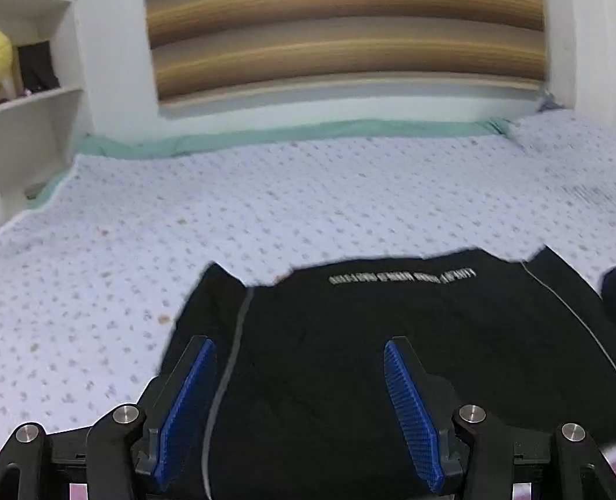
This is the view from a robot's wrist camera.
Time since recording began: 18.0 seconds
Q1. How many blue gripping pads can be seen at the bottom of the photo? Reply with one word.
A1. Two

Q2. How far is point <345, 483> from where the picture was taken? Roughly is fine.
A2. I'd estimate 0.25 metres.

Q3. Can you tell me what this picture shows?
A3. A black garment with pale lettering and piping lies on a bed with a small-patterned white sheet, in front of a two-jawed gripper with blue pads.

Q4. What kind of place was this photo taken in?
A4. It looks like a bedroom.

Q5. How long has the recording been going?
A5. It has been going for 18.0 seconds.

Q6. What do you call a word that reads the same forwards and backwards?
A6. It is called a palindrome.

